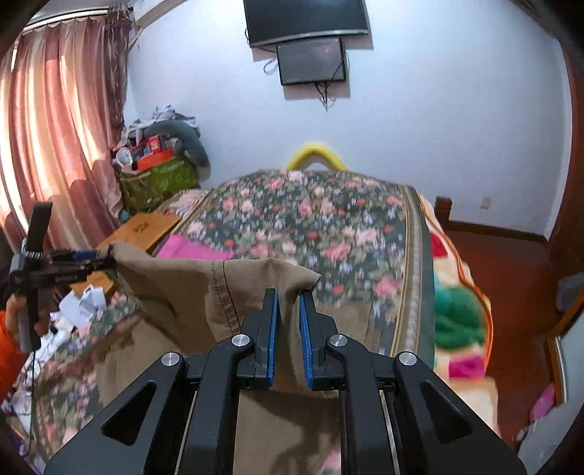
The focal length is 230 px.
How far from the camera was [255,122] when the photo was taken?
139.1 centimetres

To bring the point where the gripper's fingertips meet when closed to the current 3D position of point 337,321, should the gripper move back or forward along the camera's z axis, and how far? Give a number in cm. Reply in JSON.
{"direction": "forward", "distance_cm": 17.4}

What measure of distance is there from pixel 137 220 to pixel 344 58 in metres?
1.380

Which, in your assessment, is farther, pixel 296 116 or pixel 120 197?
pixel 120 197

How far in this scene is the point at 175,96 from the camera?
1402 mm

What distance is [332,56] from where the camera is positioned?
3.044 ft

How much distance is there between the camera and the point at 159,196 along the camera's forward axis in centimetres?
143.0

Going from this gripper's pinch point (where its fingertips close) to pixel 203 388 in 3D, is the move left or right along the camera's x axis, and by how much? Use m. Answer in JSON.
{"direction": "left", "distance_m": 0.025}

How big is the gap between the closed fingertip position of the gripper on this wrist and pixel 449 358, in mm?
267

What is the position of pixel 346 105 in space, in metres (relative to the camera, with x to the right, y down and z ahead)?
(0.367, -0.827, 1.152)

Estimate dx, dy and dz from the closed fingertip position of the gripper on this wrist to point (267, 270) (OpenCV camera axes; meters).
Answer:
(-0.012, -0.020, 0.005)

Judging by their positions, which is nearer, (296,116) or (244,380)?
(244,380)

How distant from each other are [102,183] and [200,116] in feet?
3.240

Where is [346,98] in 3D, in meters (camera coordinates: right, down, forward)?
(0.368, -0.864, 1.121)

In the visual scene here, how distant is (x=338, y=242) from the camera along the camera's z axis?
0.523m

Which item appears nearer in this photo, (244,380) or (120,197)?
(244,380)

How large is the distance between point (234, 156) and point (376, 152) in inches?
40.07

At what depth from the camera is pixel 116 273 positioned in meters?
0.254

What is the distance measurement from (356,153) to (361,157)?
0.145 feet

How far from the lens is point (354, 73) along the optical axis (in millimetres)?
1009

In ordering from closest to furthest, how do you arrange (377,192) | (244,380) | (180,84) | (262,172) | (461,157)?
(244,380), (377,192), (262,172), (461,157), (180,84)

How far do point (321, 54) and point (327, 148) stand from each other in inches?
24.57

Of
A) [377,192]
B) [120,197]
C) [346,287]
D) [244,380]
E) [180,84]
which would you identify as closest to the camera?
[244,380]

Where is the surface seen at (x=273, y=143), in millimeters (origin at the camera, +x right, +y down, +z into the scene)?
(-80, -680, 1447)

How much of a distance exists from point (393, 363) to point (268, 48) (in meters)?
1.617

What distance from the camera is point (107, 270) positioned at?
0.263 m

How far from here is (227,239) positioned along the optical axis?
2.117 feet
